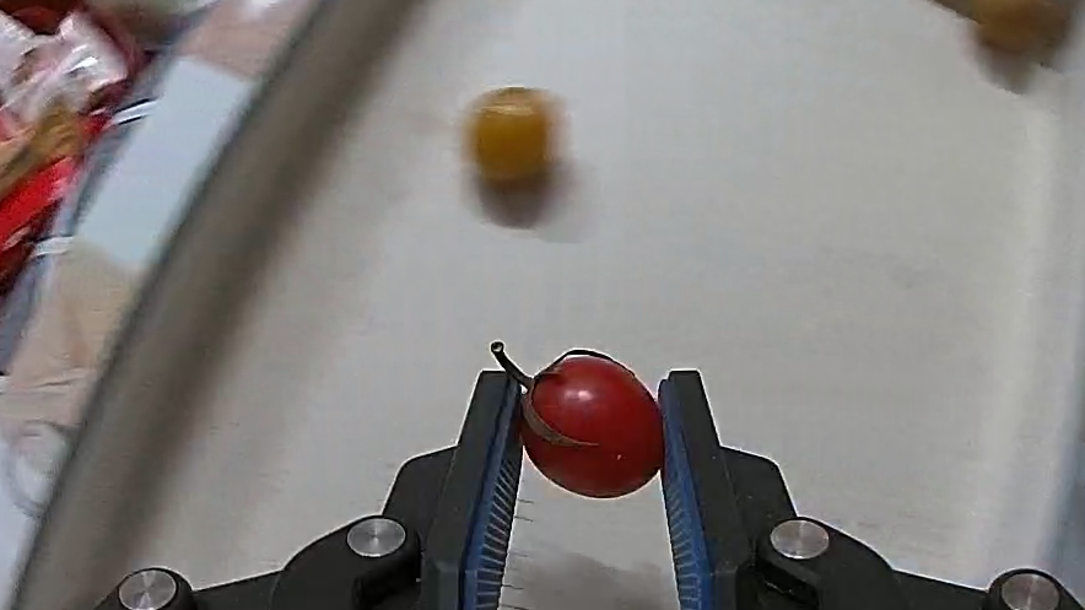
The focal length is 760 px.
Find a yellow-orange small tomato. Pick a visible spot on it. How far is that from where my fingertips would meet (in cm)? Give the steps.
Where the fingertips would meet: at (589, 396), depth ≈ 13.1 cm
Yellow-orange small tomato: at (511, 131), depth ≈ 17.6 cm
Ahead = object depth - fingertip depth = 17.6 - 13.1 = 4.5 cm
Right of the fingertips ≈ -1.8 cm
Down from the fingertips ≈ -5.1 cm
Total distance = √(ahead² + right² + down²) = √(4.5² + (-1.8)² + (-5.1)²) = 7.0 cm
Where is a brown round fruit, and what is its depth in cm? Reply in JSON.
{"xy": [1010, 9], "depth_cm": 21.0}
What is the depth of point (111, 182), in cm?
18.9
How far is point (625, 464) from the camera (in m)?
0.111
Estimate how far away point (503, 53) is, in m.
0.207
